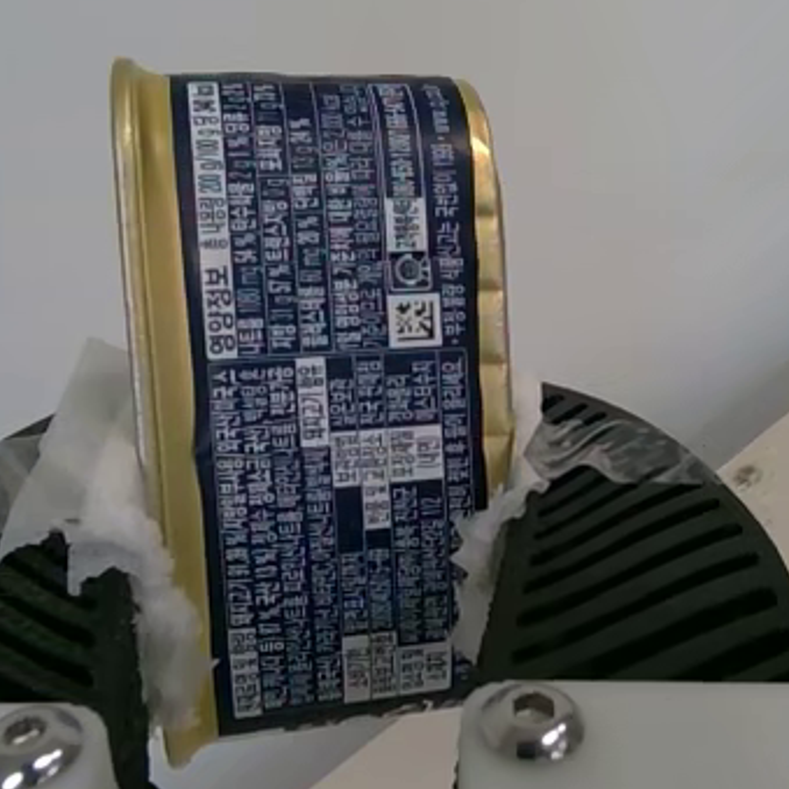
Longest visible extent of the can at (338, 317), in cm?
About 7.6 cm.
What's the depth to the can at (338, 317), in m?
The depth is 0.105 m.
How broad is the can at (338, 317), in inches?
Just about 1.7 in.
